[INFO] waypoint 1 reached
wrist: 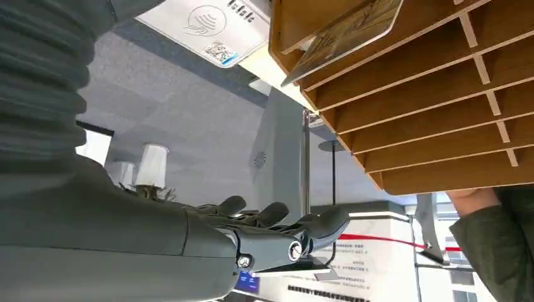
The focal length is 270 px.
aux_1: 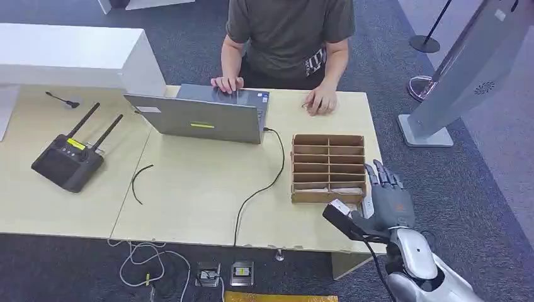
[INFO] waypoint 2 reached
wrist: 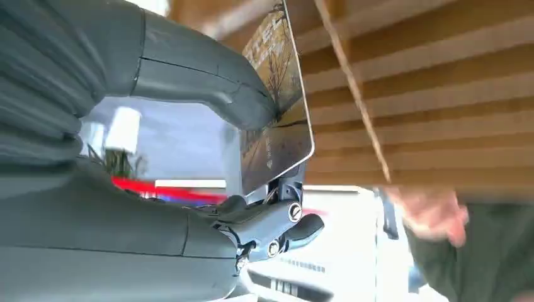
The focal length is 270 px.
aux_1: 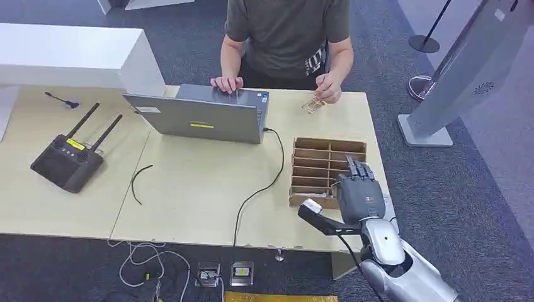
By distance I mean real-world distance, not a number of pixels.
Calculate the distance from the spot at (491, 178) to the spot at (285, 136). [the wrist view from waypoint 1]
4.0 feet
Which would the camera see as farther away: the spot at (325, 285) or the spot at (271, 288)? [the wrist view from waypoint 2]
the spot at (271, 288)
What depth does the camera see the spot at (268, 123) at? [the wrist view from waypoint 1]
4.7 feet
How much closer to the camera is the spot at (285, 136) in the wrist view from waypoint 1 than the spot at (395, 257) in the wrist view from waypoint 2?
12.3 feet
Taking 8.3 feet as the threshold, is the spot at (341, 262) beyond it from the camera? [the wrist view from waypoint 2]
yep
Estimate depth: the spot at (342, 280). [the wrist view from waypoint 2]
15.8 feet
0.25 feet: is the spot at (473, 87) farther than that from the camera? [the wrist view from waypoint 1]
yep
